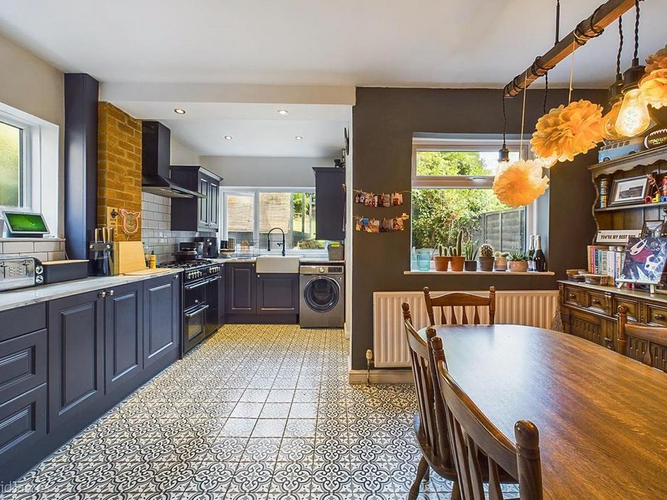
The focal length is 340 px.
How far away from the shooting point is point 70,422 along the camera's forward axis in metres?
2.11

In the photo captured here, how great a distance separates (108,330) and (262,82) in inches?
86.7

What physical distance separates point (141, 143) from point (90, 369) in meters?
2.23

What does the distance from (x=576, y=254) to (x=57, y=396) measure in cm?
385

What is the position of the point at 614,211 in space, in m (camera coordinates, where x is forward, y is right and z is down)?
(2.77, 2.30, -0.32)

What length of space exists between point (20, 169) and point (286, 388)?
105 inches

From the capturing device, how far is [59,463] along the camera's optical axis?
6.27ft

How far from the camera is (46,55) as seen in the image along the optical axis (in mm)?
2450

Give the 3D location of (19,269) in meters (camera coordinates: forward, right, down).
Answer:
(2.07, -1.89, 0.11)

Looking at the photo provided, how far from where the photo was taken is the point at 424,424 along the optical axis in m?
1.35

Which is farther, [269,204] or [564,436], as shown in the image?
[269,204]

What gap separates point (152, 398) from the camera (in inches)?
105

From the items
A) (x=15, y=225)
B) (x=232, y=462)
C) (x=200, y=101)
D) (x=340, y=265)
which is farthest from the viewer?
(x=340, y=265)

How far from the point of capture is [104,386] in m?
2.36

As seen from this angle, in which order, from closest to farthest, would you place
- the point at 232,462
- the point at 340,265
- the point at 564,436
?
the point at 564,436 < the point at 232,462 < the point at 340,265

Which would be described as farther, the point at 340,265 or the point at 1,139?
the point at 340,265

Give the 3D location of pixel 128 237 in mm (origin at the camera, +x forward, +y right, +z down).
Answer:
(3211, -1916, -122)

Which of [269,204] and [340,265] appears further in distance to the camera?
[269,204]

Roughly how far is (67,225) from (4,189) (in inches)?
17.5

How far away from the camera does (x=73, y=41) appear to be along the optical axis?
226 cm

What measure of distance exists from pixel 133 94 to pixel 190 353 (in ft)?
8.23

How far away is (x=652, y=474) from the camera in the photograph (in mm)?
750

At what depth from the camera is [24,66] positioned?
2.38 meters
